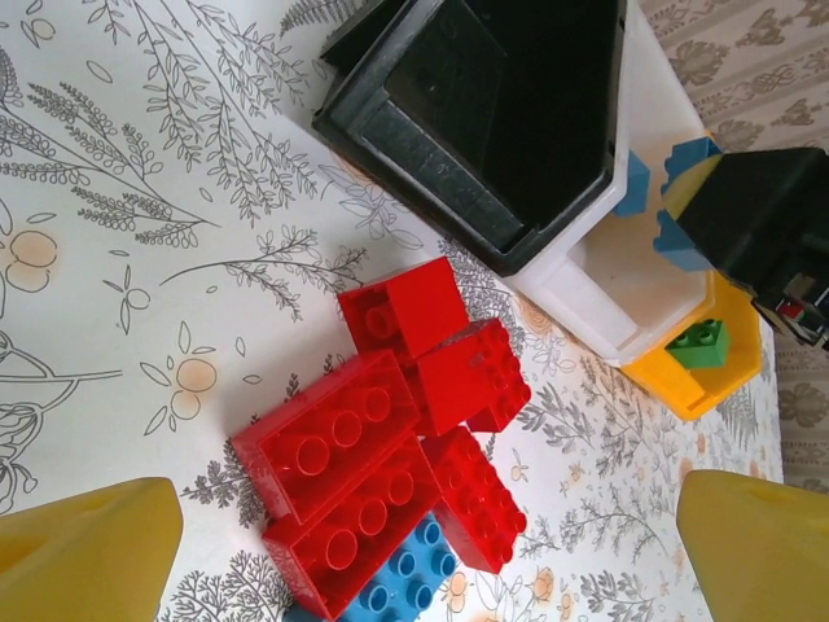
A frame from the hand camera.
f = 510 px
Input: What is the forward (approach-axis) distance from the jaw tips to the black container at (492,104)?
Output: 26.3cm from the fingertips.
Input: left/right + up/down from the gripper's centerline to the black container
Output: Shift it 4.2cm to the right and 5.2cm up.
